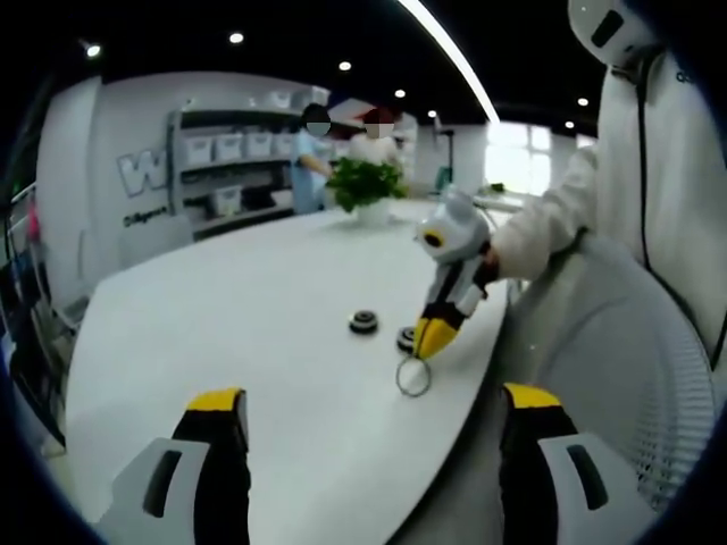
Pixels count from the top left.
So how far away from us is the plant at column 364, row 183 in this picture? Give it in meters. A rough figure will do.
Answer: 0.9
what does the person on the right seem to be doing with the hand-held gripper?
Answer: handling a thin ring at the table
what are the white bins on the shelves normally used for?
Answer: they're used for storing and organizing things.
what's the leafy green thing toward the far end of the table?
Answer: it's a bushy plant in a white pot.
Give me the depth of point column 197, row 120. Give it in meters. A rough figure will do.
Answer: 1.5
how far away is point column 218, row 157 from the camera in this shot
Give it in meters. A rough figure will do.
Answer: 1.7
What's the camera depth reading for point column 359, row 173? Give it in meters. A rough figure will do.
Answer: 0.9
